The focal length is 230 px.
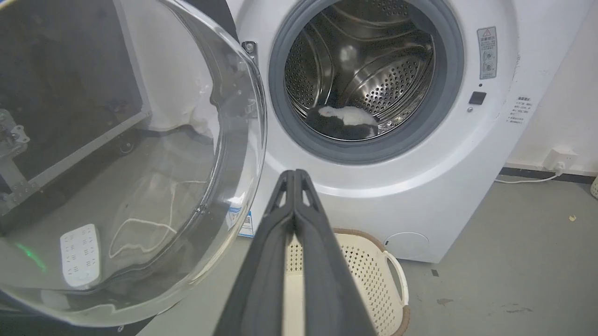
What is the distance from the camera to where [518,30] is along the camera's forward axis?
0.32 metres

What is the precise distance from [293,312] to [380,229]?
28.7 centimetres

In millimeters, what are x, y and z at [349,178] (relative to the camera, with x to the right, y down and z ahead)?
(122, 38, 532)

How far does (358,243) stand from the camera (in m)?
0.56

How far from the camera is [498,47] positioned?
34.9cm

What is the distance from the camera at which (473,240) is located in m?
0.73

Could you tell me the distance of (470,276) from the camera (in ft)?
2.07

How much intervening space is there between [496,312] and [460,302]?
0.09 metres

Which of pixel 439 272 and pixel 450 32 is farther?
pixel 439 272

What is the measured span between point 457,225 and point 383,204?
18.9 cm

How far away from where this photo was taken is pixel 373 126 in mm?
603

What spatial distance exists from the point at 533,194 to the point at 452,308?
749mm

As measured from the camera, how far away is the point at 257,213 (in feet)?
1.96

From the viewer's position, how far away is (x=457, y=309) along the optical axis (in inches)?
21.91

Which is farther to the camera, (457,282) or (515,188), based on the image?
(515,188)

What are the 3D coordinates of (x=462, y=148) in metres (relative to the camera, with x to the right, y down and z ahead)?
(0.326, -0.028, 0.445)

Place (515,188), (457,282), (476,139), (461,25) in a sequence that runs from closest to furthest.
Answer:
(461,25) < (476,139) < (457,282) < (515,188)

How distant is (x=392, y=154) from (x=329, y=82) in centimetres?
38.6

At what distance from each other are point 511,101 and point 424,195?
23.7cm

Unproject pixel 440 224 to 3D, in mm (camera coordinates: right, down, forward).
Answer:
(347, 150, 547)

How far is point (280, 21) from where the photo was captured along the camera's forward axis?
15.15 inches

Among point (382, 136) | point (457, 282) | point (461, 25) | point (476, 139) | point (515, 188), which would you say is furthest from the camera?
point (515, 188)

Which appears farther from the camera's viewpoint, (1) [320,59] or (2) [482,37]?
(1) [320,59]
